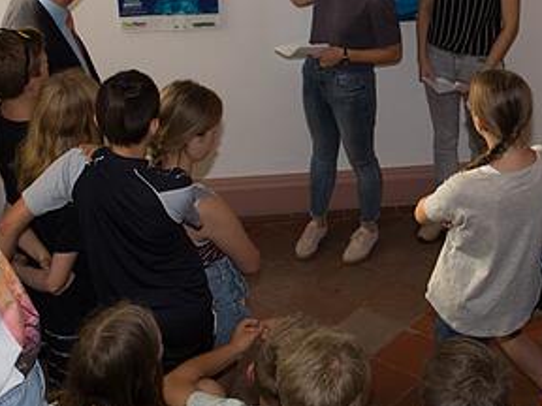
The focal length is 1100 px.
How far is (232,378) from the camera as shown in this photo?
16.0ft

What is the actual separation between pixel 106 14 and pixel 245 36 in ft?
2.58

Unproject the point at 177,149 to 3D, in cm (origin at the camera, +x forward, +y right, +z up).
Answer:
(367, -30, 18)

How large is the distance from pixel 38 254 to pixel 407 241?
9.67ft

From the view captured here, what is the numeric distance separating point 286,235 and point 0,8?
2.01 m

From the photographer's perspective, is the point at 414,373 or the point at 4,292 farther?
the point at 414,373

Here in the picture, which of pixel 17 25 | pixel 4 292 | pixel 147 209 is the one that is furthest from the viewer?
pixel 17 25

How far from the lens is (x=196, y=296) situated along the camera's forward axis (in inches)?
145

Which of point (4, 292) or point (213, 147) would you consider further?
point (213, 147)

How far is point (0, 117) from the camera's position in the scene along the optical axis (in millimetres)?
3965

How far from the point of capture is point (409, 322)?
17.8 ft

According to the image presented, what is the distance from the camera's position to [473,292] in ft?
12.9

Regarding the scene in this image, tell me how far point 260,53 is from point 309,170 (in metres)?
0.74

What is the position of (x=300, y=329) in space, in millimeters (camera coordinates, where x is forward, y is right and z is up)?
(2901, 78, -331)

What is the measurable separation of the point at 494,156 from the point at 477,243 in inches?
12.3

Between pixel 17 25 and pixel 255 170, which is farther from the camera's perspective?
pixel 255 170

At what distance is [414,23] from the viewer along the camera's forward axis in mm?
6356

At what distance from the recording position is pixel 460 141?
661cm

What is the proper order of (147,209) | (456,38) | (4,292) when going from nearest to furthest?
(4,292)
(147,209)
(456,38)

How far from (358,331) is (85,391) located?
2.61 meters

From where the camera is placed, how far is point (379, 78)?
6.52 m

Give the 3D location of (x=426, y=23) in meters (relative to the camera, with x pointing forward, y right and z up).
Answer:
(6.03, 0.86, 0.99)

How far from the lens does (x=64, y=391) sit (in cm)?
299
